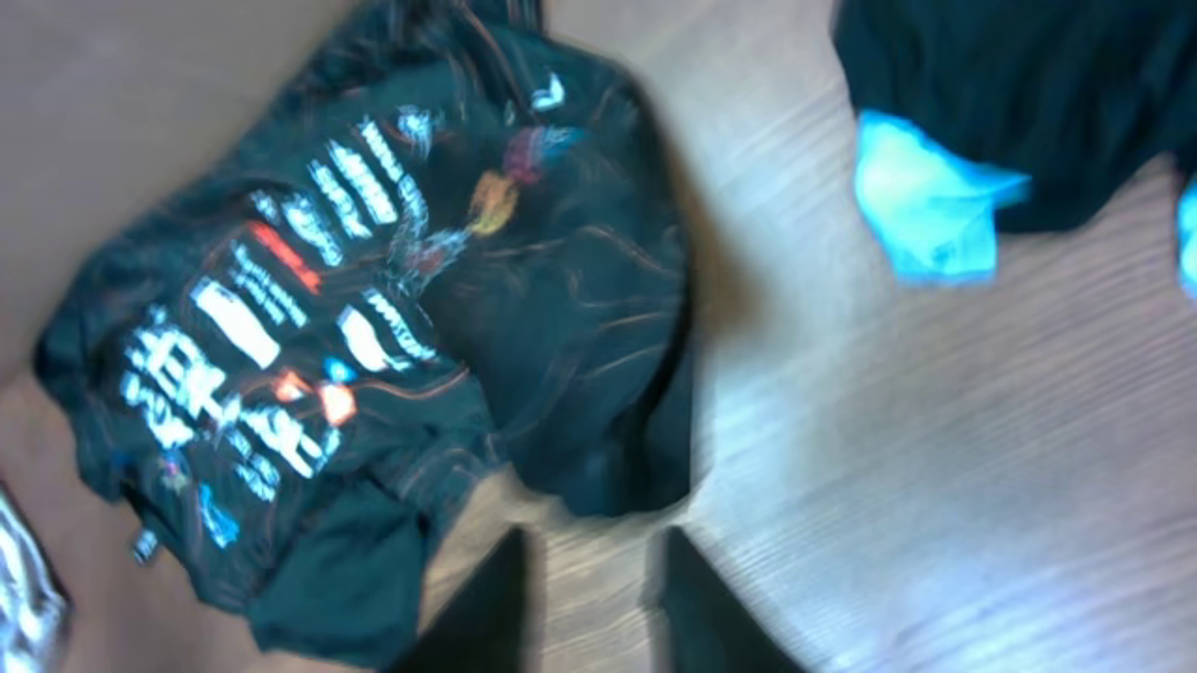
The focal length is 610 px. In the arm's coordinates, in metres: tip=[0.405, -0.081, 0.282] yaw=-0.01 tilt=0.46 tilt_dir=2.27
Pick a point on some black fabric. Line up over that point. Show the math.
Black fabric: pixel (1057, 101)
Spot straight below the gripper: (744, 354)
Error right in the image ≈ 0.136 m
Error up in the image ≈ 0.122 m
Image right, in the arm's axes = (cos(yaw), sin(yaw)) = (cos(-0.01), sin(-0.01)) = (1.000, -0.010)
Image up, in the arm's axes = (-sin(yaw), cos(yaw)) = (0.010, 1.000)
Move = error right × image right + error up × image up = 0.136 × (1.000, -0.010) + 0.122 × (0.010, 1.000) = (0.137, 0.121) m
Target = tip + move = (0.405, -0.081) + (0.137, 0.121) = (0.542, 0.040) m
Distance to move = √(0.137² + 0.121²) = 0.183 m
Lined up before moving (within 0.02 m)? 0.183 ≥ 0.02, so no
